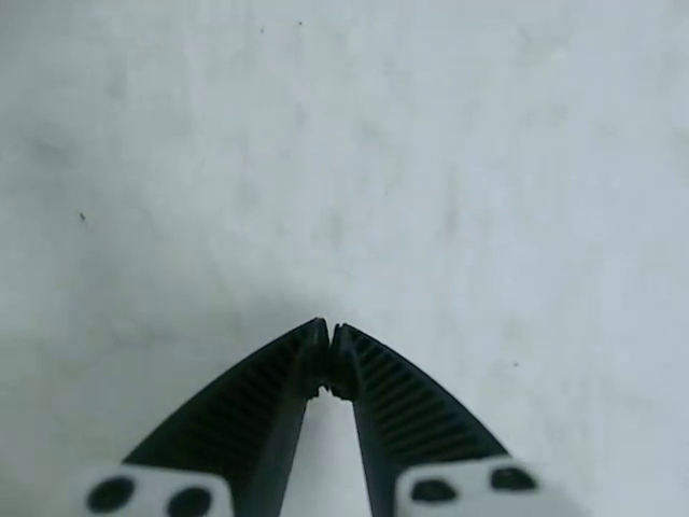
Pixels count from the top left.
1. Estimate the camera's range to the spot at pixel x=60, y=124. I need it in centimeters. Digits only.
13.9
2. distance the spot at pixel x=156, y=372 and the spot at pixel x=60, y=124
I need it in centimeters. Digits only.
7.6
3. Find the depth of the spot at pixel x=48, y=175. I need it in centimeters. Digits only.
13.7
4. Camera-to-spot at pixel x=384, y=223 range, in centimeters? Digits only.
13.8
5. Give me the depth of the spot at pixel x=156, y=372. I need it in centimeters. Digits only.
13.2
